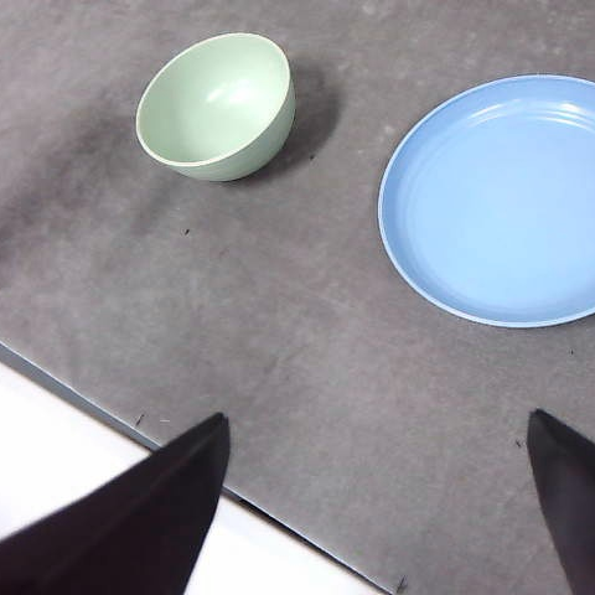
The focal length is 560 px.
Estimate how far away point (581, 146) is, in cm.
40.5
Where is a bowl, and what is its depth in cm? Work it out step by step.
Pixel: (217, 107)
Edge pixels: (138, 107), (295, 107)
Size in the image = 295 - 138 = 157 px
Physical size ≈ 13.6 cm
Distance = focal length × physical size / size in the image = 560 × 13.6 / 157 = 48.5 cm
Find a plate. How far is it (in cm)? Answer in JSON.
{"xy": [531, 198], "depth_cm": 39.9}
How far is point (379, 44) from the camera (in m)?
0.51
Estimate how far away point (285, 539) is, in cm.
35.0
